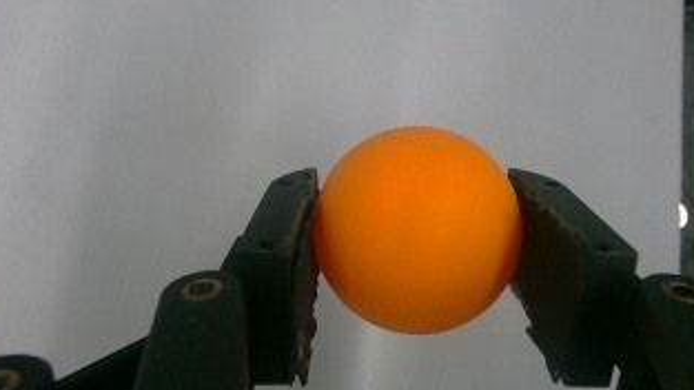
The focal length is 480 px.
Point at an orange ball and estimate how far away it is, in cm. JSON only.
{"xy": [417, 216], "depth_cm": 7.2}
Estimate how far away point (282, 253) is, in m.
0.07
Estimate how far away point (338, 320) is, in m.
0.17
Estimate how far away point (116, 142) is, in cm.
17.8
